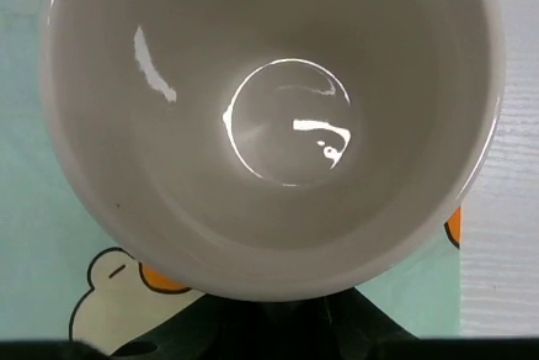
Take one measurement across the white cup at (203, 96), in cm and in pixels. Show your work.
Real size ~ 7.9 cm
Edges: (42, 96), (500, 96)
Size in the image = 500 - 42 = 458 px
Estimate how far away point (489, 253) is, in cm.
18.7
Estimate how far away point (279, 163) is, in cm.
13.8
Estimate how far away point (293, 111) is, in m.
0.139
